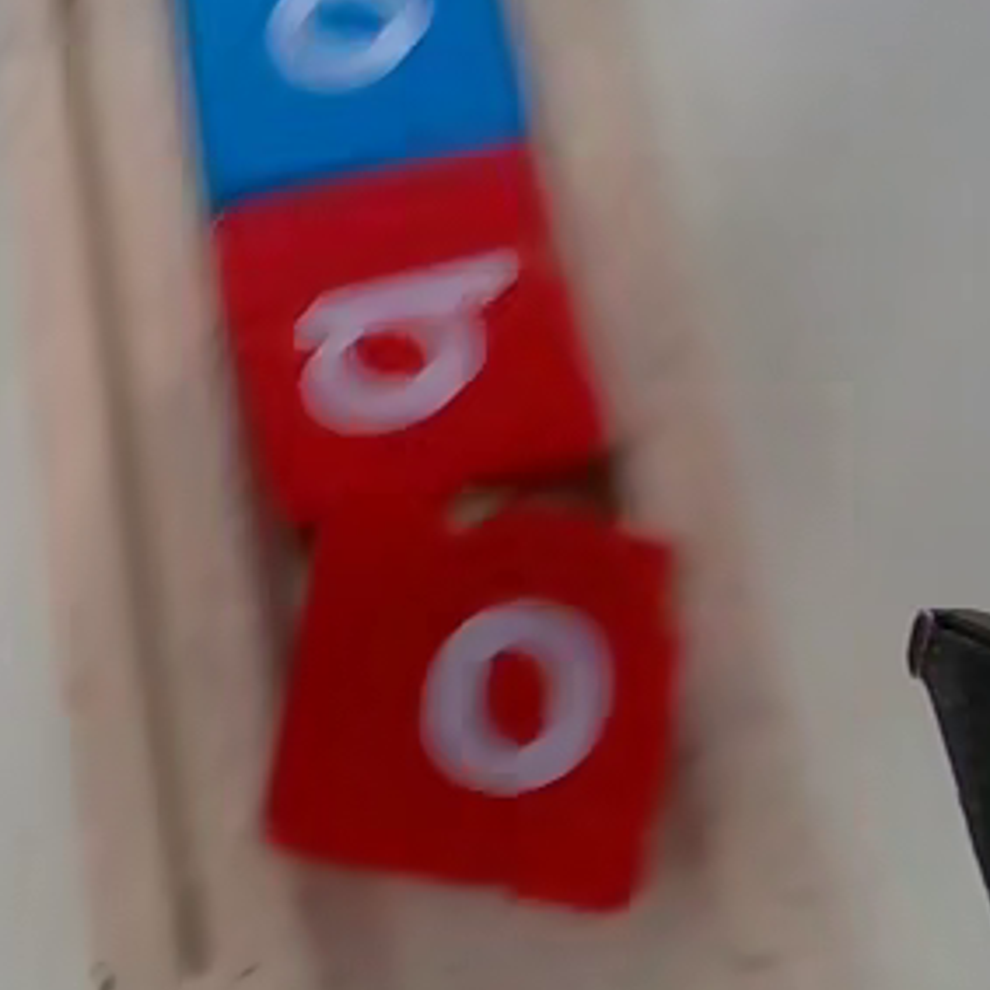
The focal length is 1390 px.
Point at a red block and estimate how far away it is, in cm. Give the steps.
Position in the image: (400, 323)
Edges: (239, 370), (568, 304)
Apparent size = √((568 - 239)² + (370 - 304)²) = 336 px
Actual size ≈ 3.1 cm
Distance from the camera = focal length · actual size / apparent size = 1390 · 3.1 / 336 = 12.8 cm
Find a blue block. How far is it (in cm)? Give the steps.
Position in the image: (348, 26)
Edges: (190, 64), (499, 2)
Apparent size = √((499 - 190)² + (64 - 2)²) = 315 px
Actual size ≈ 3.2 cm
Distance from the camera = focal length · actual size / apparent size = 1390 · 3.2 / 315 = 14.1 cm
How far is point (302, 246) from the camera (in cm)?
13.2
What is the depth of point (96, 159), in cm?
14.5
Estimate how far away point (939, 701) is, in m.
0.10
